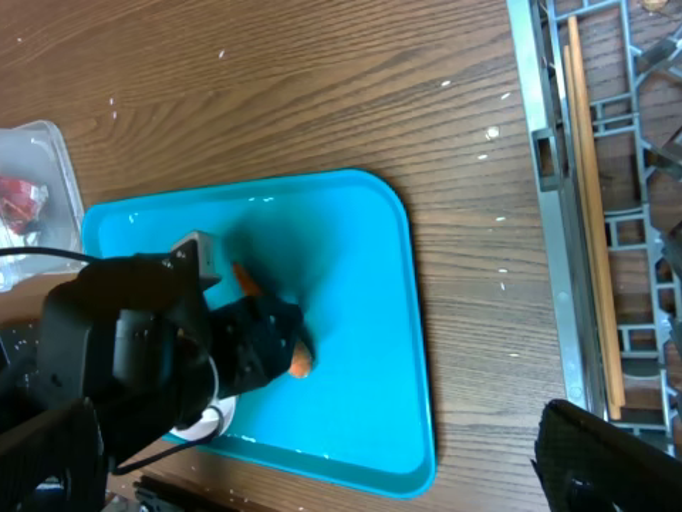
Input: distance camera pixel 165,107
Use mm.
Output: 451 millimetres.
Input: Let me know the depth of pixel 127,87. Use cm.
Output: 46.6 centimetres.
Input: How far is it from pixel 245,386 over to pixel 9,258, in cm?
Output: 32.3 centimetres.
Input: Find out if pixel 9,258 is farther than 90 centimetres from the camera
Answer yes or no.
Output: No.
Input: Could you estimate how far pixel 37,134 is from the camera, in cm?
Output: 51.9 centimetres.
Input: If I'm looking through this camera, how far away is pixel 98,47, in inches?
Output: 18.5 inches.
